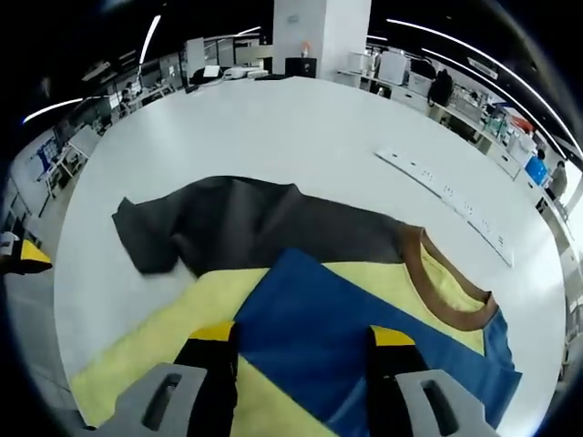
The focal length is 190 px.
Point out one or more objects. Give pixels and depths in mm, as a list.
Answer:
- grey sleeve (227,231): 162 mm

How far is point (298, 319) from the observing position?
121 mm

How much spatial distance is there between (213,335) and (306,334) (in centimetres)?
5.9

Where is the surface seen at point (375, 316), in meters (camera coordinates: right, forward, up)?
(0.056, 0.123, -0.058)

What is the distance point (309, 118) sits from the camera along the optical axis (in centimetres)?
34.8

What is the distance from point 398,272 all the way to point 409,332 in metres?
0.053

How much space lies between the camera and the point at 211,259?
0.478ft

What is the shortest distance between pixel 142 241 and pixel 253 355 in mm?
160

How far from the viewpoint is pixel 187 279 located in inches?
5.48

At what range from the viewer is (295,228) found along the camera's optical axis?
0.556ft

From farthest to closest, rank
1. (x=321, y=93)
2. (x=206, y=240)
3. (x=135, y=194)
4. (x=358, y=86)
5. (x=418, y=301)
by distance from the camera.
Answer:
(x=358, y=86)
(x=321, y=93)
(x=135, y=194)
(x=206, y=240)
(x=418, y=301)

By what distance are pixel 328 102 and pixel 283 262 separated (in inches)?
20.41

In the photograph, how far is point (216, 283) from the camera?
0.436 ft

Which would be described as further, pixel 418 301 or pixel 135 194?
pixel 135 194

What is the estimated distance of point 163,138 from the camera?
31.3 centimetres

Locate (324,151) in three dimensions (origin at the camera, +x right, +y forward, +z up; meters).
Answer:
(0.038, 0.262, 0.125)

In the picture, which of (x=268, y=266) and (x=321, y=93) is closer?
(x=268, y=266)

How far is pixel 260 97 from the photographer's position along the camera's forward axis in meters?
0.469
